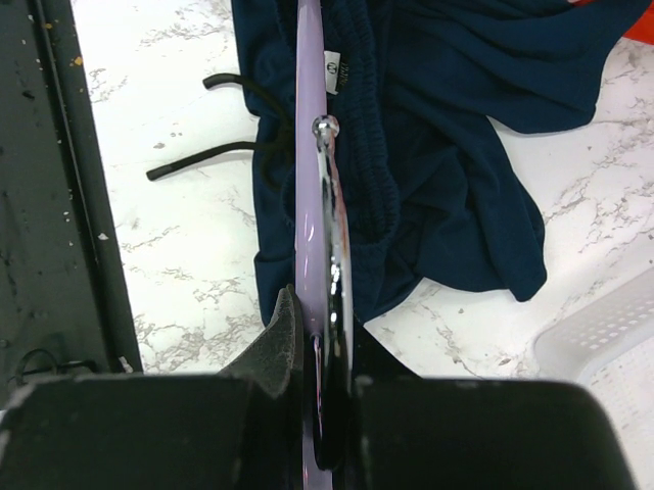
- pixel <249, 217> depth value: 352 millimeters
- more remote of pixel <151, 104> and the metal hook at <329, 195>: pixel <151, 104>
- lens-to-pixel <230, 145> distance: 333 millimeters
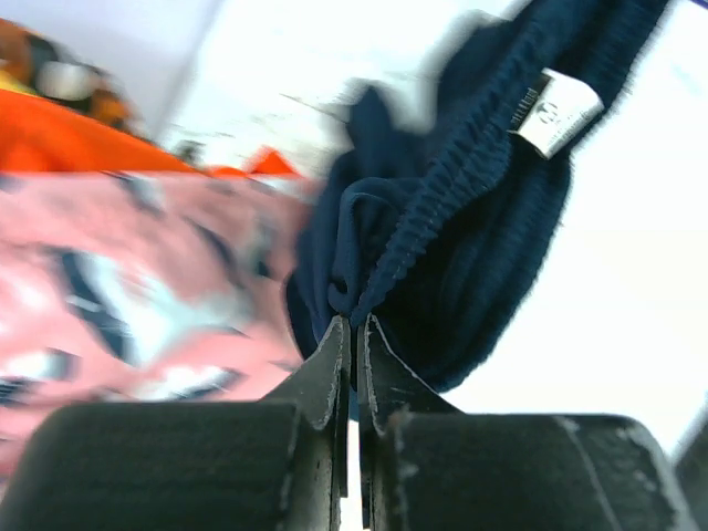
- pixel <339, 64> depth value: 532 millimeters
- more remote of pixel <49, 72> and pixel <574, 346>: pixel <574, 346>
- lens-to-pixel <205, 267> distance: 237 millimeters
